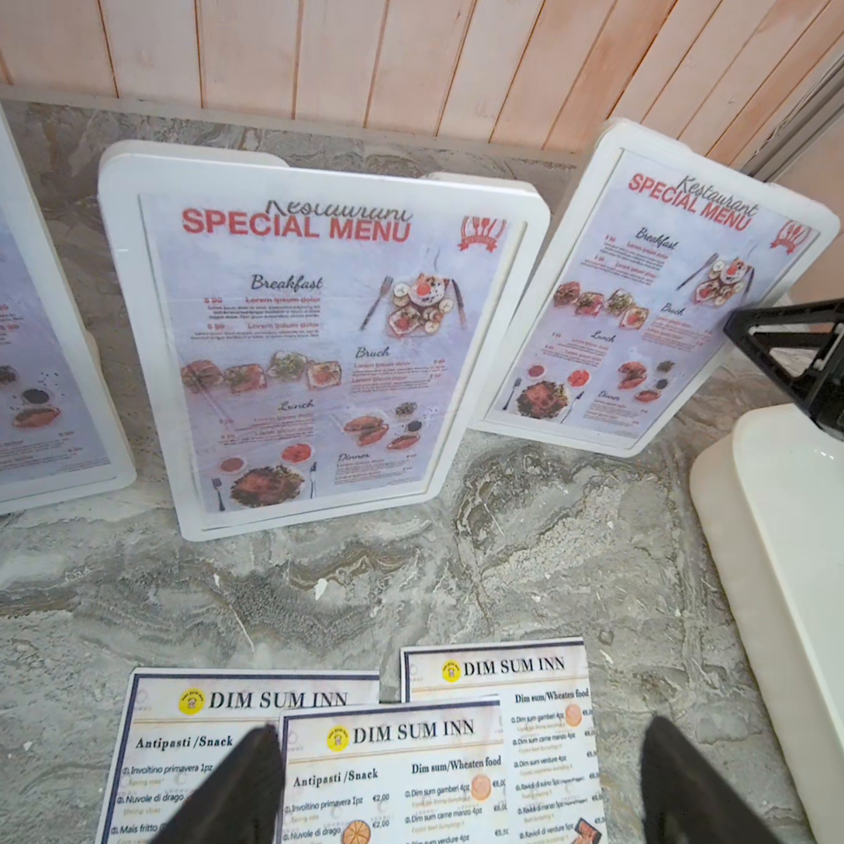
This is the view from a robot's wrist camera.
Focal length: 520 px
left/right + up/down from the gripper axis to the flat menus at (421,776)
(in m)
Left: 0.023 m; down: 0.222 m
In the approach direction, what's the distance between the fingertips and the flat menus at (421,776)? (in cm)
13.6 cm
